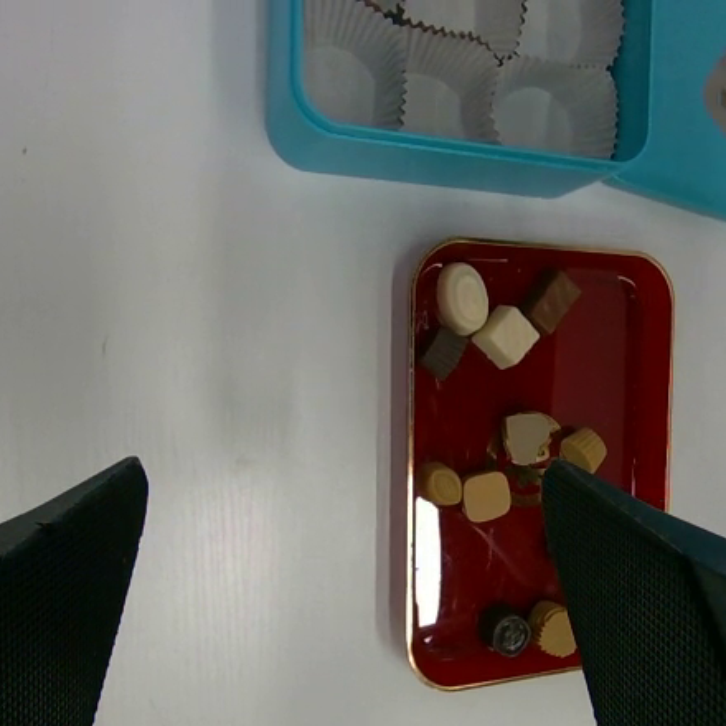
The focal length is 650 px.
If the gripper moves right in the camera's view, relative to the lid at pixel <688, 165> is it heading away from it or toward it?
toward it
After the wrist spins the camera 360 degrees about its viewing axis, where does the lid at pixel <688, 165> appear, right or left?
right
